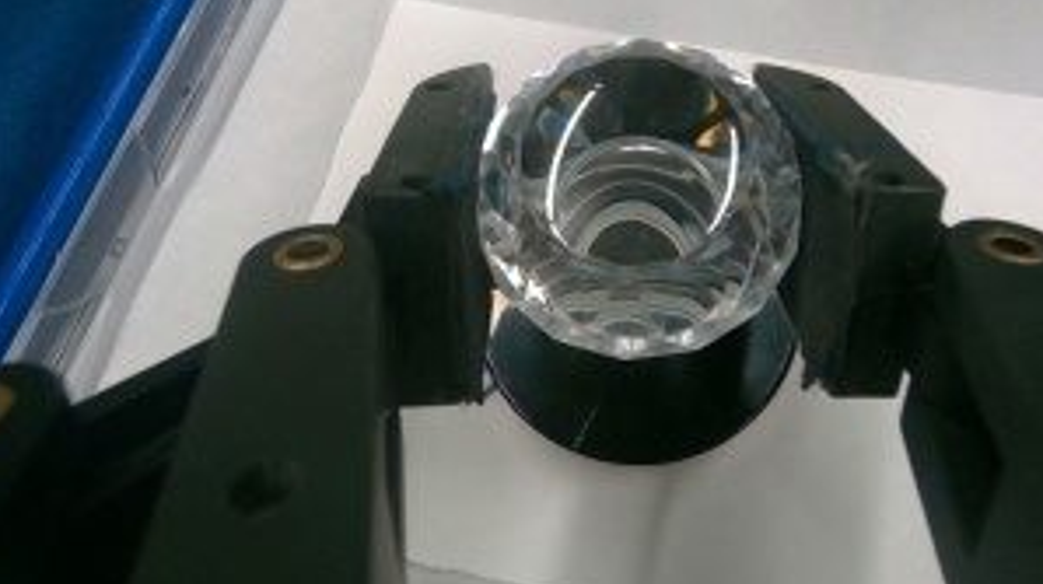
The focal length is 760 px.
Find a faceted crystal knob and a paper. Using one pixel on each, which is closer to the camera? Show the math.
Faceted crystal knob: pixel (638, 204), depth ≈ 9.4 cm
Paper: pixel (782, 519), depth ≈ 12.4 cm
Depths: 9.4 < 12.4
Answer: faceted crystal knob
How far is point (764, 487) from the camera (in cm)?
12.5
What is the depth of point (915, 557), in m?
0.12
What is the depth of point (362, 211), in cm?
8.0
